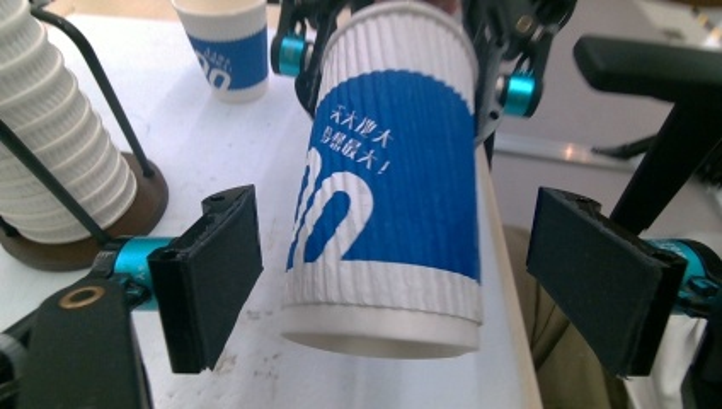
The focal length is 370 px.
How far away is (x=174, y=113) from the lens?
35.7cm

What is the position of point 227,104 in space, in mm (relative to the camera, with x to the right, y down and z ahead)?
(-134, -99, 369)

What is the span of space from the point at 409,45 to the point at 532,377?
0.205m

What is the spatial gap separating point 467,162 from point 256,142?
0.882ft

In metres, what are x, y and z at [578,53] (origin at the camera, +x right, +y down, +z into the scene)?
(0.223, -0.155, 0.377)

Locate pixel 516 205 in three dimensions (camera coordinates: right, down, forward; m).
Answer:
(0.463, 0.004, 1.098)

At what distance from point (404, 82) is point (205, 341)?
0.078 meters

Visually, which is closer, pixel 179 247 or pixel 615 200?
pixel 179 247

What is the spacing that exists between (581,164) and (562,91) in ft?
1.407

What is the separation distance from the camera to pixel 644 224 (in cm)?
47.9

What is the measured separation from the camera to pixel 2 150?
18.8 centimetres

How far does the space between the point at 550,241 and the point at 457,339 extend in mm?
36

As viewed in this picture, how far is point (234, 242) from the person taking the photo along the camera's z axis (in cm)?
8.7

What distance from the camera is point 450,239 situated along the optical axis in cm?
8.8

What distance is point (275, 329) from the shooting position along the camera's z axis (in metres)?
0.227

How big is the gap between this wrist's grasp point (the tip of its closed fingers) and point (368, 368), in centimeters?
13.5

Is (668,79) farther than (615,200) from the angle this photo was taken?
No

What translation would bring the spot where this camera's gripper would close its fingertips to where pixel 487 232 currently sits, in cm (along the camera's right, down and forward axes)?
(8.7, 1.4, 16.9)

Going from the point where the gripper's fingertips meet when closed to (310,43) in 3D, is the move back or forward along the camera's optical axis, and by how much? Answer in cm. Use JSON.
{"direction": "forward", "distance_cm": 2.9}

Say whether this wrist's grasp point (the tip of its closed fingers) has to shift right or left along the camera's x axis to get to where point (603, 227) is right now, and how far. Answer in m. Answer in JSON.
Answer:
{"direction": "right", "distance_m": 0.041}

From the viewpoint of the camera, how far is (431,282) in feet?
0.270

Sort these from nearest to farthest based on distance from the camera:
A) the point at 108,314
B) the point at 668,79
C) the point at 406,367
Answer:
the point at 108,314
the point at 406,367
the point at 668,79

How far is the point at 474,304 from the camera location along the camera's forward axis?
8.9 cm

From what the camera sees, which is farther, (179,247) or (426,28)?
(426,28)

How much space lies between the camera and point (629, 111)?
141.9 centimetres

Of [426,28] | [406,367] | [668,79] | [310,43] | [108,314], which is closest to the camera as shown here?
[108,314]

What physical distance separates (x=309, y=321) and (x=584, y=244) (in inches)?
2.58
